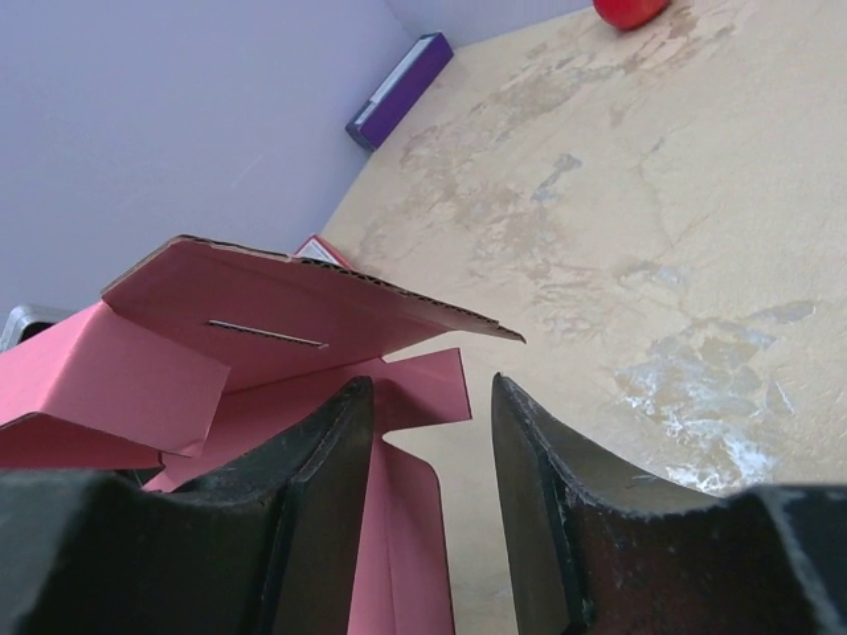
- lateral correction for the paper box near (219, 343): left
